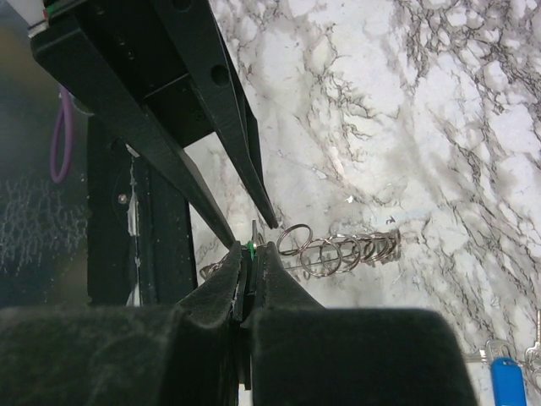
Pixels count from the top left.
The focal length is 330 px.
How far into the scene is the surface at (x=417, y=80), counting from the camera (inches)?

14.8

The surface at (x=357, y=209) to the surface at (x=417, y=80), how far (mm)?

170

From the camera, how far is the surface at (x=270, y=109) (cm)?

40.1

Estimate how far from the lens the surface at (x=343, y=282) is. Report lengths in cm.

32.3

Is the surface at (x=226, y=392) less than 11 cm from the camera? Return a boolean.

true

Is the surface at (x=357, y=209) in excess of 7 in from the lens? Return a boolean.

true

